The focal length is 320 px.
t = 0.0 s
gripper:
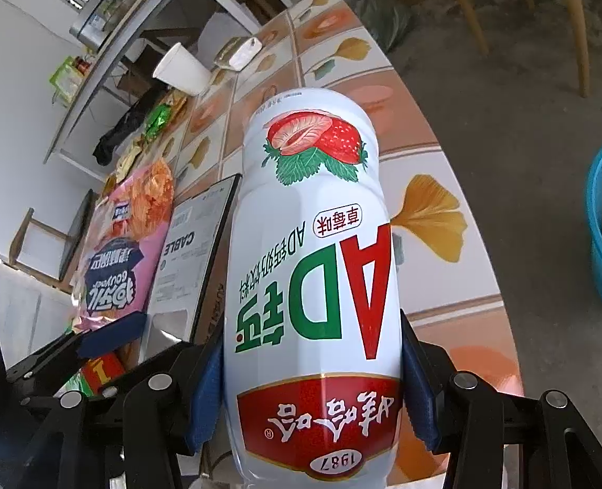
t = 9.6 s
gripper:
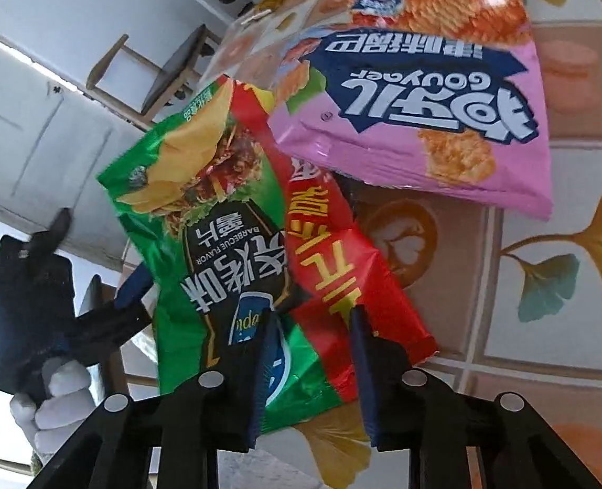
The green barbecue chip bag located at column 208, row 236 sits 17.0cm from the camera.
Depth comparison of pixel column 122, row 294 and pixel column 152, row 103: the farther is pixel column 152, row 103.
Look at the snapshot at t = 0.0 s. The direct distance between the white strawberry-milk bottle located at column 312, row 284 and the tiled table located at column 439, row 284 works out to 7.4cm.
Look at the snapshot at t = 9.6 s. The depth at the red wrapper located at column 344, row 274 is 12.5cm.
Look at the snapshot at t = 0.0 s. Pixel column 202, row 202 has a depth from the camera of 21.2cm.
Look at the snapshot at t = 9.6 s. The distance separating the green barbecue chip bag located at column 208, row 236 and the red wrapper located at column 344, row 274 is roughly 8.2cm.
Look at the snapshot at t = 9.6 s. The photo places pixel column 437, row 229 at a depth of 12.2cm.
